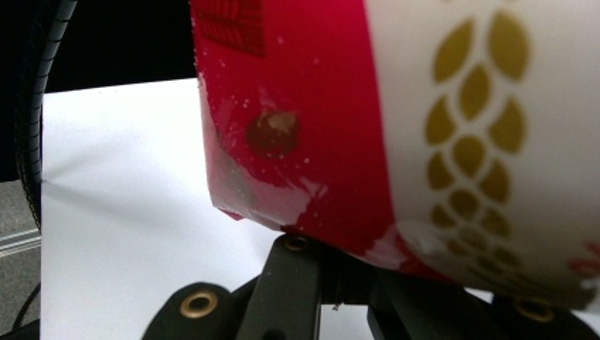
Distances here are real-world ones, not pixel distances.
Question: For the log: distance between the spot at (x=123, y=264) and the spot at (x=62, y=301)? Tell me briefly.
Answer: Around 3.1 centimetres.

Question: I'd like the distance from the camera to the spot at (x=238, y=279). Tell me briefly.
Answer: About 17.2 centimetres from the camera.

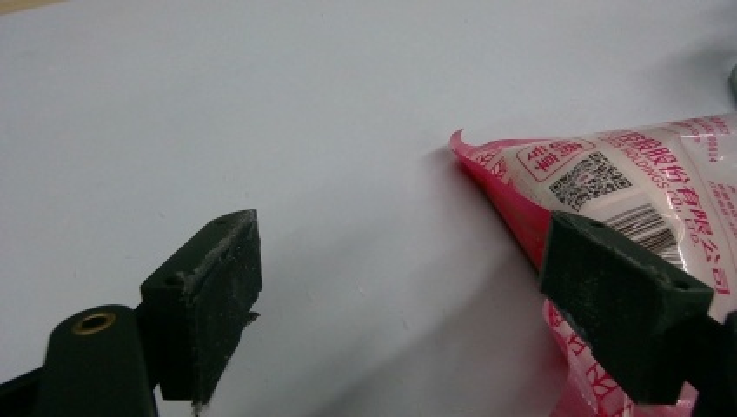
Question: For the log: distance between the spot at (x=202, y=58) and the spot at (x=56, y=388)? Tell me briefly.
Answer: Around 25.4 centimetres.

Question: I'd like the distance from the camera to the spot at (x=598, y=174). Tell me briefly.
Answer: About 12.7 centimetres from the camera.

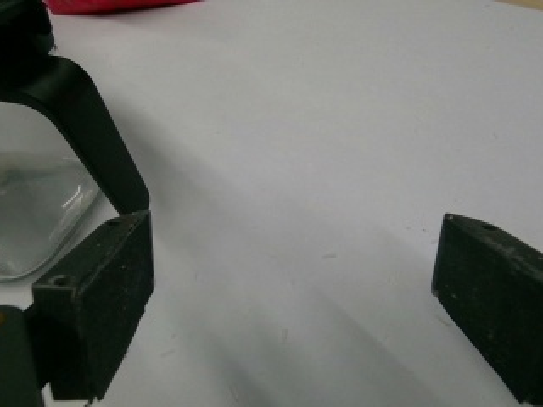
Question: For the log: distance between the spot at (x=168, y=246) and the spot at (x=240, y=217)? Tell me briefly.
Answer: Around 3.2 centimetres.

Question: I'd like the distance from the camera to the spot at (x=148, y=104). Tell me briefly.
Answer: About 22.0 centimetres from the camera.

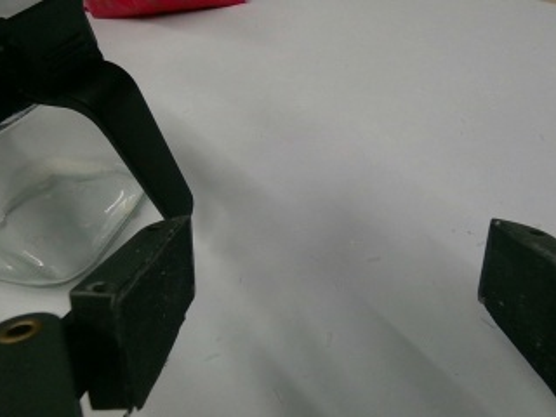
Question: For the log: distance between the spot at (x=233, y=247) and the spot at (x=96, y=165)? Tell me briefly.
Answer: Around 9.6 centimetres.

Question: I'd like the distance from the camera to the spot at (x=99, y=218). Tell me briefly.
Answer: About 17.5 centimetres from the camera.

